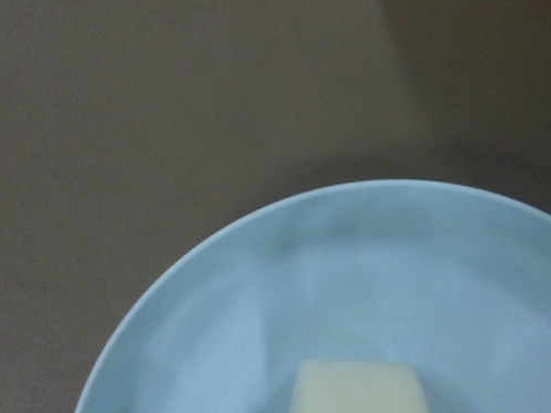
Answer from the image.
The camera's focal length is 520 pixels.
<question>How far does the camera sit from point (360, 15)?</question>
<answer>About 16.1 cm from the camera.</answer>
<question>How far is point (12, 256) from where the picture was taken?</question>
<answer>It's roughly 16.7 cm from the lens.</answer>
<question>Need depth of point (150, 348) from the camera.</question>
<answer>Estimated at 15.3 cm.</answer>
<question>In the actual world, point (224, 410) is how far from point (360, 15)?</question>
<answer>~12.9 cm</answer>
<question>For this image, determine the depth of point (271, 391).</question>
<answer>I'd say 15.8 cm.</answer>
<question>Find the distance between point (129, 223) and the camera.</question>
<answer>About 16.5 cm.</answer>
